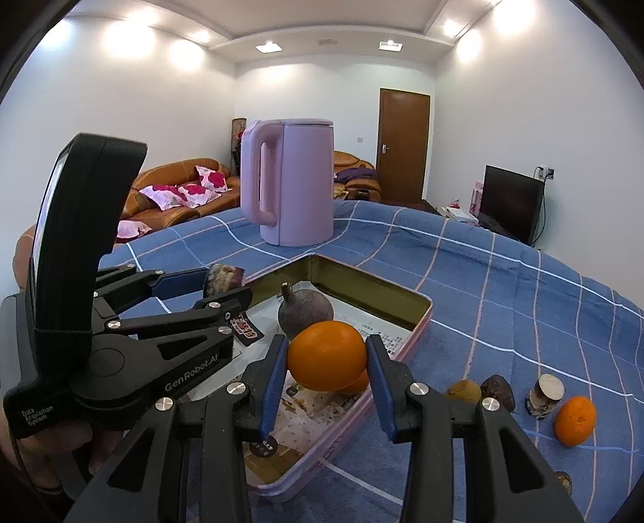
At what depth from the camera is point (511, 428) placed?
46 millimetres

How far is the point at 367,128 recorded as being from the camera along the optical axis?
352.7 cm

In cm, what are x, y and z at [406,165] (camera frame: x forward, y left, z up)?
(374.1, -138.4, 188.6)

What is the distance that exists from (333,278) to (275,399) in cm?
20.2

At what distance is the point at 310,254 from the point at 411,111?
430.9 cm

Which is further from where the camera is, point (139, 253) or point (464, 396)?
point (139, 253)

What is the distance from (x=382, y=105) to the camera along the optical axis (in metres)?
3.294

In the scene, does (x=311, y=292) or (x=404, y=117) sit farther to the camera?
(x=404, y=117)

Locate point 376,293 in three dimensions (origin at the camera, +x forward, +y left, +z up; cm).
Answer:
(24.2, -5.2, -1.6)

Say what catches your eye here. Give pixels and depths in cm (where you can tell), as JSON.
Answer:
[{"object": "cut fruit chunk", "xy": [545, 396]}, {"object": "tall pink kettle", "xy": [293, 180], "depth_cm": 35.8}, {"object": "dark round fruit", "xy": [305, 314], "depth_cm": 19.7}]

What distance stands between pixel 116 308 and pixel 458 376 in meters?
0.265

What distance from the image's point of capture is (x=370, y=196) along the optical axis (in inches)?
121.99

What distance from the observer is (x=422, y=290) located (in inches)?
11.80

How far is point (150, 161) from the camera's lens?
2124 millimetres

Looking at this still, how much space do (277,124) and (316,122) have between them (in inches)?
2.42

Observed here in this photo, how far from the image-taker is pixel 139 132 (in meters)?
1.820

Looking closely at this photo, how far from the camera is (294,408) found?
0.159m

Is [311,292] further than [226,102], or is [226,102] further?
[226,102]
